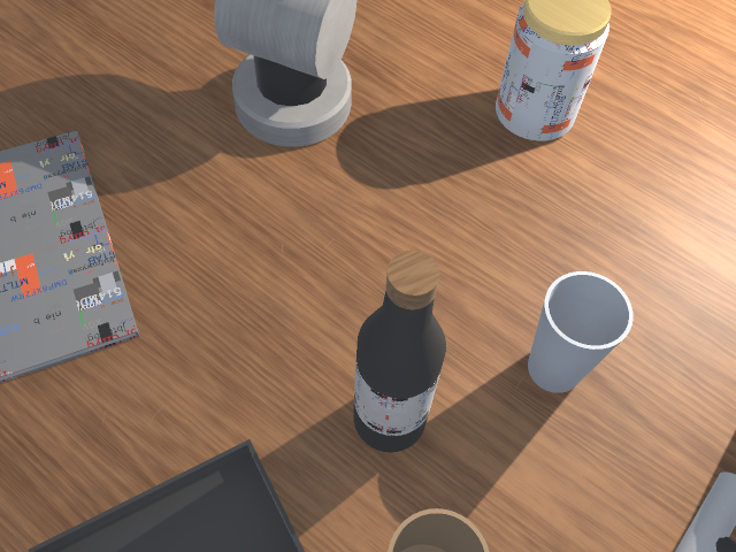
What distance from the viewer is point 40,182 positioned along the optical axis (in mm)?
742

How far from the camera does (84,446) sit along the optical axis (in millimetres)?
624

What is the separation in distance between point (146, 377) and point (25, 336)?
0.355 ft

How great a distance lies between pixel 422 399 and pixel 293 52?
330 millimetres

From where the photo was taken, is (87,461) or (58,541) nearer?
(58,541)

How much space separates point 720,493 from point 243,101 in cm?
54.4

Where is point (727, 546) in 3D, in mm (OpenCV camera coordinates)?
(264, 199, 576)

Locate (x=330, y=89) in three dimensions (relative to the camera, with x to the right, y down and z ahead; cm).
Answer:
(-3.7, -18.6, 78.2)

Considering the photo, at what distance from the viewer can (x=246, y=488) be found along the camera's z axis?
608 millimetres

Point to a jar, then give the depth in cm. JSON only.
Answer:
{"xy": [551, 64], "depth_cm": 70.9}

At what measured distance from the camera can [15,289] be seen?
26.86 inches

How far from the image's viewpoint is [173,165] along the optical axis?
77.1 cm

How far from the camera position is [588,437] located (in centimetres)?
64.2

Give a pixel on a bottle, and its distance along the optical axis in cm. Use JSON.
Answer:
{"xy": [399, 357], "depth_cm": 49.5}

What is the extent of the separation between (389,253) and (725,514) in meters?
0.35

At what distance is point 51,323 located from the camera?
0.67m

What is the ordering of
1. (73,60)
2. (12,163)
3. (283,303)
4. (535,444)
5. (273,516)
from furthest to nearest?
(73,60) > (12,163) > (283,303) > (535,444) > (273,516)

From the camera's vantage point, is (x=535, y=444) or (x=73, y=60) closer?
(x=535, y=444)

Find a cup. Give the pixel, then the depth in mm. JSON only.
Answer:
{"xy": [582, 320], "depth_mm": 641}

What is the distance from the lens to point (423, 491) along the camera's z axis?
615 millimetres
